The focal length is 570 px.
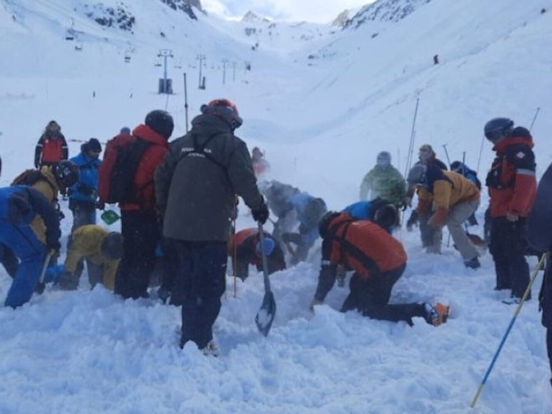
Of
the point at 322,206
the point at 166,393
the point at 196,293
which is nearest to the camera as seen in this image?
the point at 166,393

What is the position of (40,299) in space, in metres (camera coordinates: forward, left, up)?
(4.99, 2.11, -0.82)

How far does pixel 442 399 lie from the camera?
3.67m

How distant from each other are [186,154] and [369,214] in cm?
245

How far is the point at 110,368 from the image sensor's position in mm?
3826

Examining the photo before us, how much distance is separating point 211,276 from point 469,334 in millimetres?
2174

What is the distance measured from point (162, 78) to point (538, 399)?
48.1 m

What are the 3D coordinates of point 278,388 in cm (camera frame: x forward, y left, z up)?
(374, -1, -118)

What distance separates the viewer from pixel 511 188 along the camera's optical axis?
5737 mm

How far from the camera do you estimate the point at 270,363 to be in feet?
13.4

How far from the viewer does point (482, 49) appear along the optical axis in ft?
78.9

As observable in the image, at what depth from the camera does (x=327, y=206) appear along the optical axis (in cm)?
1285

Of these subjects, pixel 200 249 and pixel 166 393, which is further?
pixel 200 249

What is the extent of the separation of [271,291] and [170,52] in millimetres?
78346

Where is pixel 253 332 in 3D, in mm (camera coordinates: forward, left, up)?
(4697, 186, -1035)

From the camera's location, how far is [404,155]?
1657 centimetres

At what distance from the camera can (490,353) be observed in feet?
14.2

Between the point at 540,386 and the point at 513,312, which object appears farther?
the point at 513,312

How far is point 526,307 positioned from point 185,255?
315 cm

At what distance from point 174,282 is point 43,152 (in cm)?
505

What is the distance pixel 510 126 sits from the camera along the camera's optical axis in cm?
590

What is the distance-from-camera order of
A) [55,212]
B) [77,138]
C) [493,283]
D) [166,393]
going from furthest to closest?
[77,138], [493,283], [55,212], [166,393]

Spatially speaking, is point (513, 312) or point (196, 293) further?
point (513, 312)
